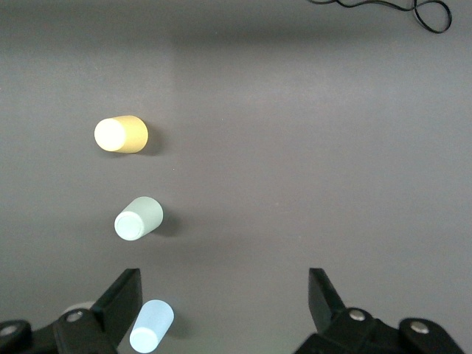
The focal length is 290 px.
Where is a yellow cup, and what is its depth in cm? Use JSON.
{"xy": [119, 134], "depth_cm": 49.7}
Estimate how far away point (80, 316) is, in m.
0.106
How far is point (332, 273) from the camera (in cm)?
61.1
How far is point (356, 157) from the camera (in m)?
0.568
